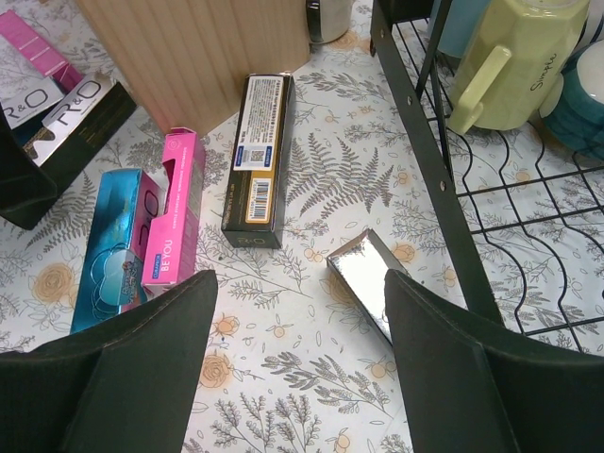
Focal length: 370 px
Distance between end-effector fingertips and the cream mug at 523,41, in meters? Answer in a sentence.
Right now, the cream mug at 523,41 is 0.269 m from the gripper tips.
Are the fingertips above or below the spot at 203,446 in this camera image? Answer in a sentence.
In the camera image, the fingertips are above the spot at 203,446.
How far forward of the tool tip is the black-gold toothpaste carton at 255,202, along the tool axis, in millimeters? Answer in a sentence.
Along the tool axis, the black-gold toothpaste carton at 255,202 sits beyond the tool tip by 150 mm.
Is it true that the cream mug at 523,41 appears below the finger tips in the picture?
No.
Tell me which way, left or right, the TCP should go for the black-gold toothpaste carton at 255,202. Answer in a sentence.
The side of the gripper that the black-gold toothpaste carton at 255,202 is on is the left.
